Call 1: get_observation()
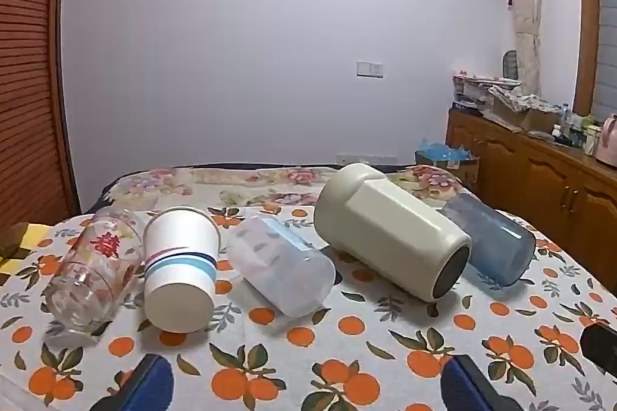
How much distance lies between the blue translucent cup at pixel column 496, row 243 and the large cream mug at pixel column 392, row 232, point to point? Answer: 11.6 cm.
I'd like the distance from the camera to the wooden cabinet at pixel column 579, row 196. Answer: 123.8 cm.
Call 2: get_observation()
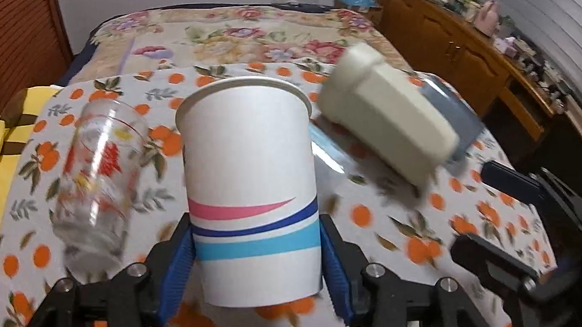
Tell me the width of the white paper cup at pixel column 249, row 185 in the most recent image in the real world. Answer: 5.1 cm.
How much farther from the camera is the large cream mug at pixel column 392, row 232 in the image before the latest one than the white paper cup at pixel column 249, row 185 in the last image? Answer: 20.6 cm.
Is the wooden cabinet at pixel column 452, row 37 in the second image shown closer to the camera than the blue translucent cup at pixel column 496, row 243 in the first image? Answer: No.
